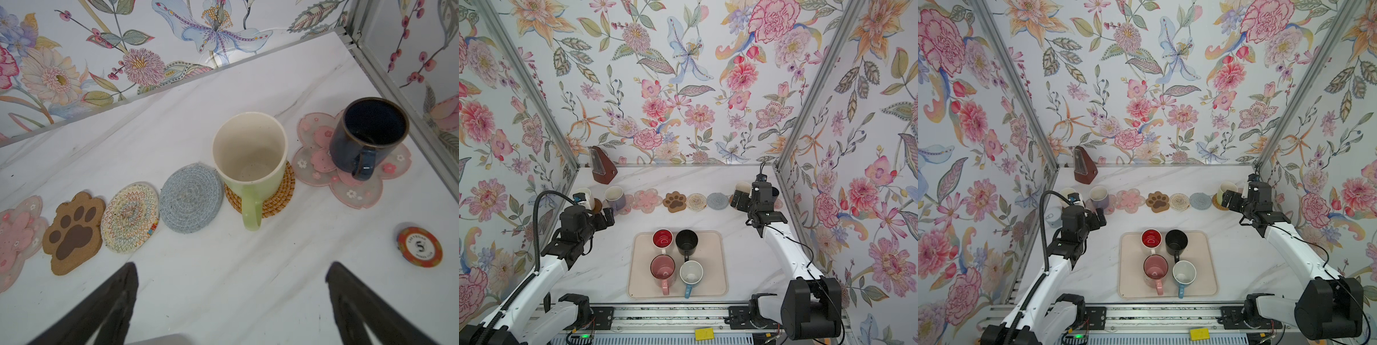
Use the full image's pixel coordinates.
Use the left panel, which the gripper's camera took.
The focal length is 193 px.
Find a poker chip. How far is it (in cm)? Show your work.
Pixel: (419, 246)
Opposite edges: (410, 262), (430, 232)
Size in pixels = √((430 - 410)² + (262 - 232)²) = 36 px
Actual size ≈ 4.0 cm
Distance = focal length × actual size / size in pixels = 193 × 4.0 / 36 = 21.4 cm
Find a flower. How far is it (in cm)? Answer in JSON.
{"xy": [310, 157], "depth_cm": 29.3}
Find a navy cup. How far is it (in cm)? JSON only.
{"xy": [367, 134], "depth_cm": 25.4}
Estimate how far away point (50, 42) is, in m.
0.367
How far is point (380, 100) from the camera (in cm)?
21.9
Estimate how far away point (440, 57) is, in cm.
28.2
